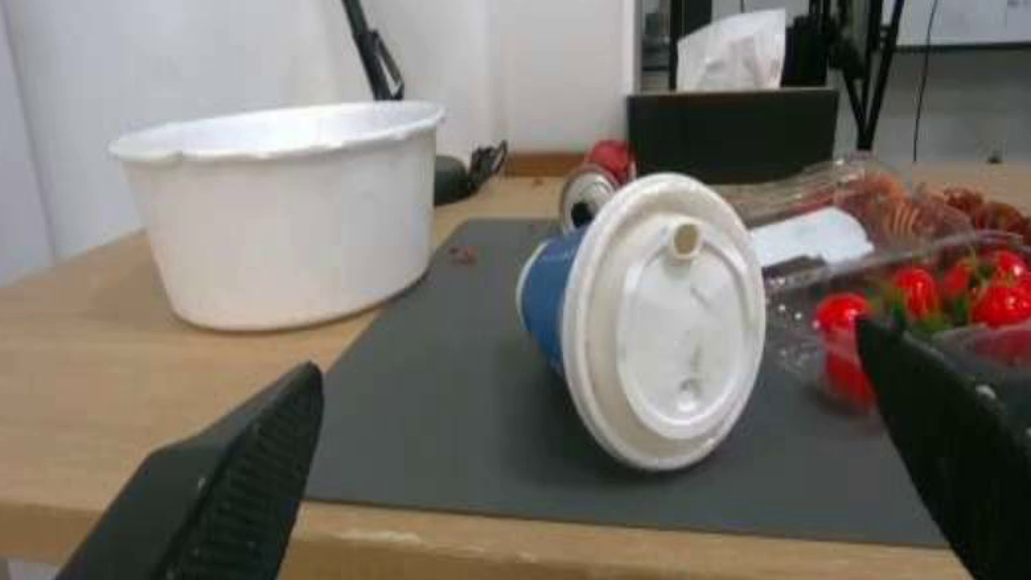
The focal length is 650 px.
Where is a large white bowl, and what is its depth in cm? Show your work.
Position in the image: (282, 205)
Edge pixels: (147, 231), (432, 204)
Size in the image = √((432 - 147)² + (231 - 204)²) = 286 px
Real size ≈ 18.1 cm
Depth = focal length · real size / size in the image = 650 · 18.1 / 286 = 41.1 cm
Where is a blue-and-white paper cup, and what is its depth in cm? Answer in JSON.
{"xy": [637, 320], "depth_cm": 24.0}
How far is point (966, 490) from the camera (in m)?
0.09
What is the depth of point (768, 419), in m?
0.30
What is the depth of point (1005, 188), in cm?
66.8
